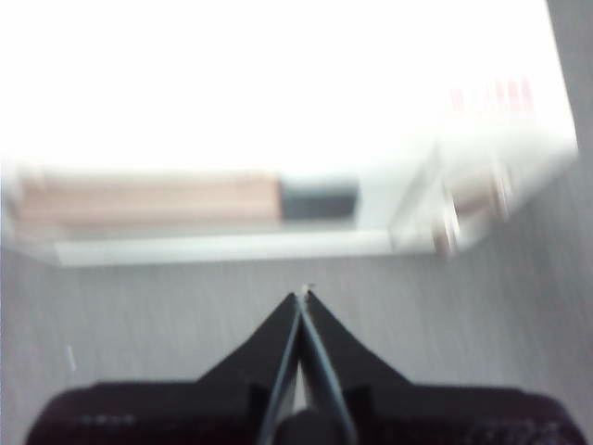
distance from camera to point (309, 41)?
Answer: 21.9 cm.
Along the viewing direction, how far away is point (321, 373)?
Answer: 9.3 cm.
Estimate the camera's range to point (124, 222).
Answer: 21.5 cm.
